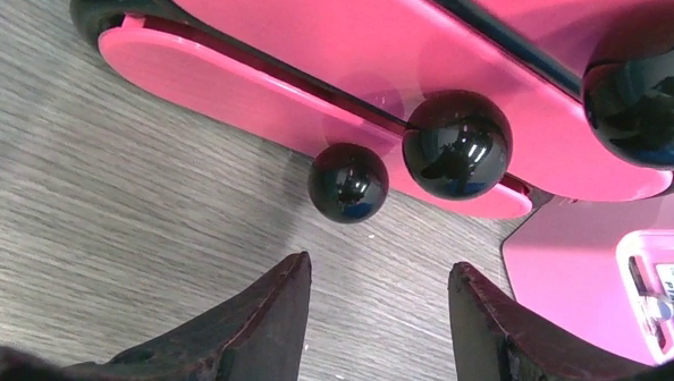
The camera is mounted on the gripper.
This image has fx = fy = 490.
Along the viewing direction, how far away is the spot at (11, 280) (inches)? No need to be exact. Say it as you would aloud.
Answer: Six inches.
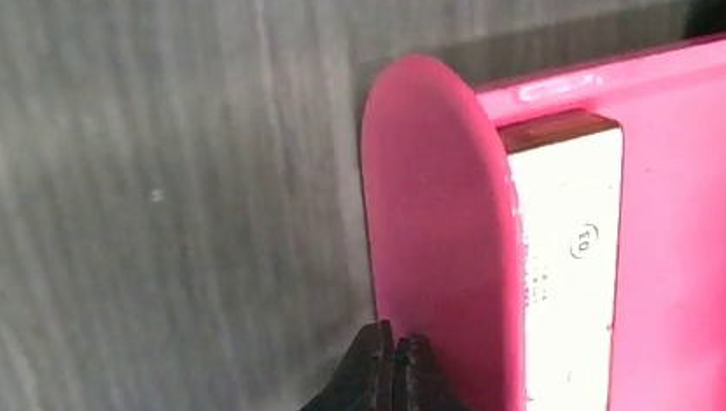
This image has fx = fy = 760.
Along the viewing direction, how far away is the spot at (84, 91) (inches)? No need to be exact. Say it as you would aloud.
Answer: Five inches.
